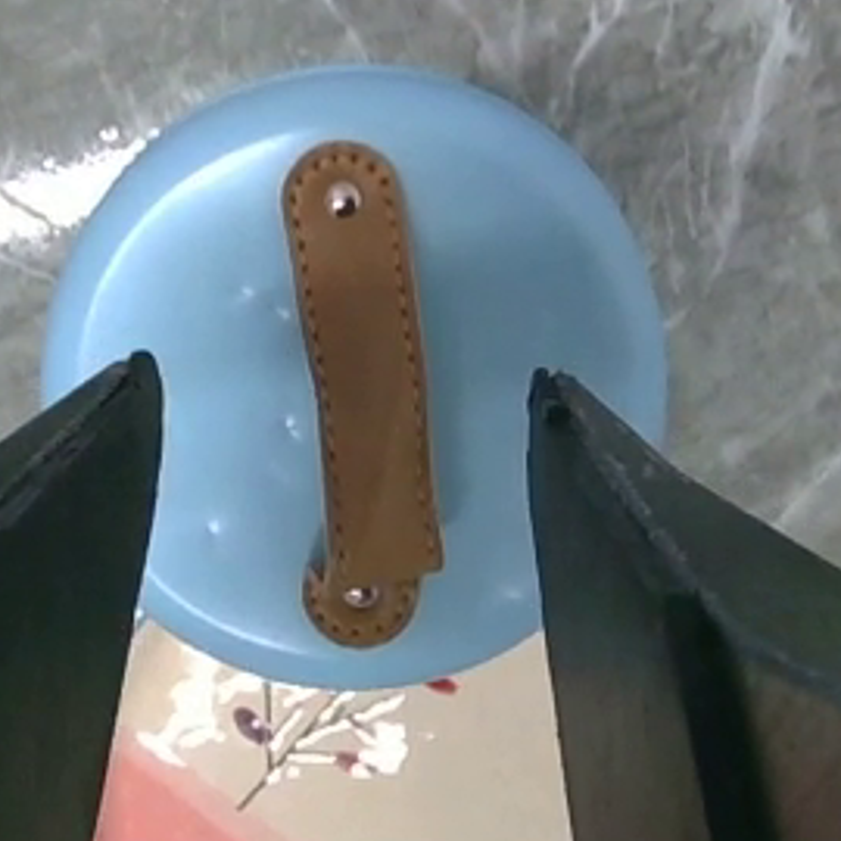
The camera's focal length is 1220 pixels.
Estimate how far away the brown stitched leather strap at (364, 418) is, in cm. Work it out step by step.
Actual size ~ 8.4 cm
Endpoints: (351, 143), (376, 644)
Size in the image = sqrt((376 - 351)**2 + (644 - 143)**2) = 502 px
Depth = focal length * actual size / size in the image = 1220 * 8.4 / 502 = 20.4 cm
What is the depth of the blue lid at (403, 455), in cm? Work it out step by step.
Actual size ~ 11.0 cm
Endpoints: (234, 95), (496, 653)
Size in the image = sqrt((496 - 234)**2 + (653 - 95)**2) = 616 px
Depth = focal length * actual size / size in the image = 1220 * 11.0 / 616 = 21.8 cm
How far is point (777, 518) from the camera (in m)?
0.380
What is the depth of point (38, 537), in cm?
9.9
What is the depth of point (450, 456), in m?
0.211
